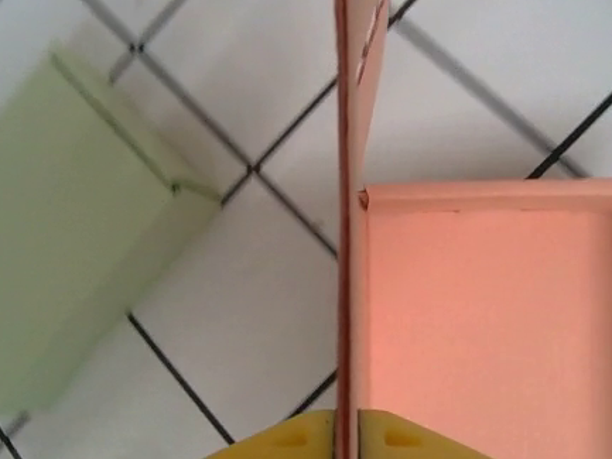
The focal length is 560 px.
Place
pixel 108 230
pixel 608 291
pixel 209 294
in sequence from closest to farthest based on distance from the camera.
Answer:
pixel 608 291, pixel 108 230, pixel 209 294

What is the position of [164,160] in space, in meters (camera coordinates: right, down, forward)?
(-0.063, -0.031, 0.256)

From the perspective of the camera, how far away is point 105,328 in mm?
287

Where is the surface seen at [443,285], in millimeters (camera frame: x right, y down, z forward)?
(57, 23, 229)

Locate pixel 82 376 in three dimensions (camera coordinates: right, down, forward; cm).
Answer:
(-11.7, 7.7, 29.8)

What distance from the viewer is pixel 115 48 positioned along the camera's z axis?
315mm

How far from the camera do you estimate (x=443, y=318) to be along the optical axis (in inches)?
8.98

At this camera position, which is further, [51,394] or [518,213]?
[51,394]

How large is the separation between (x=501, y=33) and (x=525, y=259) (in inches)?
4.19

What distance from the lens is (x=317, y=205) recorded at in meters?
0.269

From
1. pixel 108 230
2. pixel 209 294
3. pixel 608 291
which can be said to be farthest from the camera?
pixel 209 294

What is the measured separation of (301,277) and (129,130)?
0.104 metres

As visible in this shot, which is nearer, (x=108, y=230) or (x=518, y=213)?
(x=518, y=213)

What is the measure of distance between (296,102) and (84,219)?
0.374ft

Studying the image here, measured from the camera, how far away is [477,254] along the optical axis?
0.745 feet

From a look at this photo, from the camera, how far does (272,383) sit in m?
0.266

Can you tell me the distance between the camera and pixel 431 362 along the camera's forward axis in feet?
0.746

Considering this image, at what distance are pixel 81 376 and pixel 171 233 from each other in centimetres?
9.8

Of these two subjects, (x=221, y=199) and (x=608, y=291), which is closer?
(x=608, y=291)

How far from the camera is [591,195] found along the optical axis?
0.183 meters

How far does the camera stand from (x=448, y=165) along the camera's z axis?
253mm

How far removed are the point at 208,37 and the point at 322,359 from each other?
6.95 inches

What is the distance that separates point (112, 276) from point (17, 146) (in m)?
0.082
